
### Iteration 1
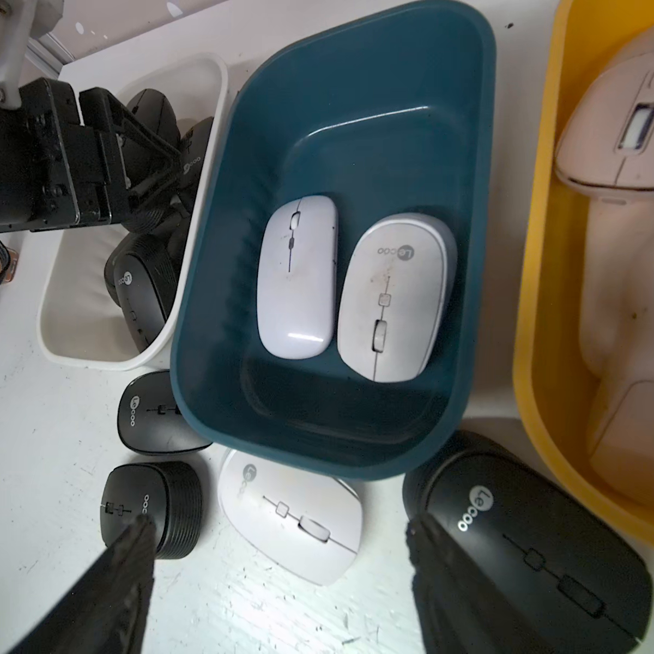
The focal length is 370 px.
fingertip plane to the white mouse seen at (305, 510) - 7.5 cm.

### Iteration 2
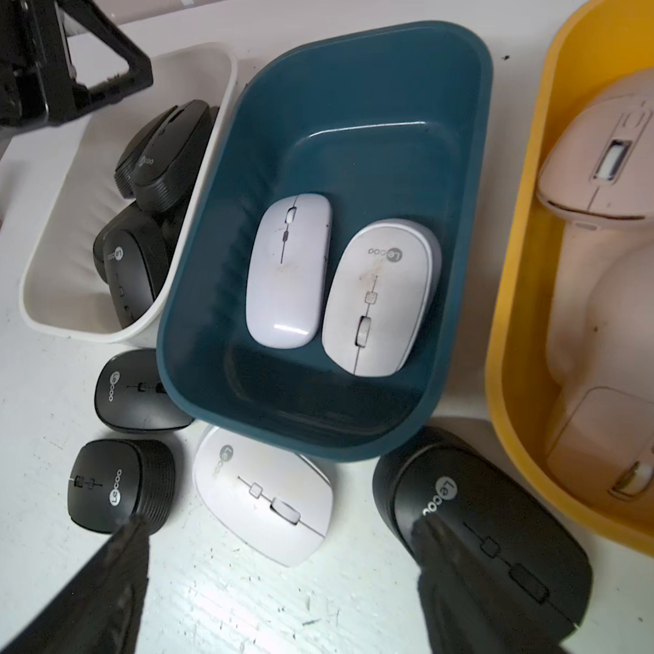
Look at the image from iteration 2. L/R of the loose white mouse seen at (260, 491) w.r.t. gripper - Left.
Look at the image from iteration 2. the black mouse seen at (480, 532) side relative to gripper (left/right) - Right.
